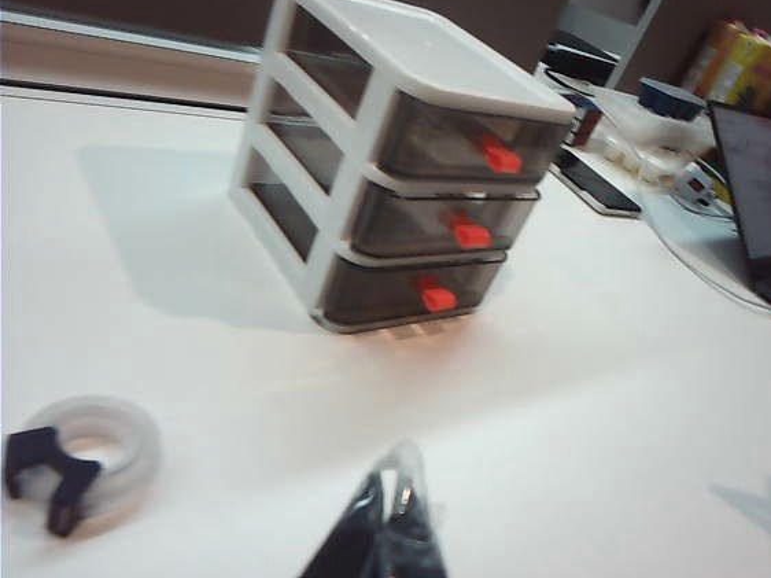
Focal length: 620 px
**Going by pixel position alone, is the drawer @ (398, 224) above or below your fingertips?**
above

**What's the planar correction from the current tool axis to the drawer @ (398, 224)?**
left by 22 mm; down by 75 mm

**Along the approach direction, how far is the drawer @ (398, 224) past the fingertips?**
approx. 243 mm

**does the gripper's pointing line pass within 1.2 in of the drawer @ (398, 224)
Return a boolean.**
false

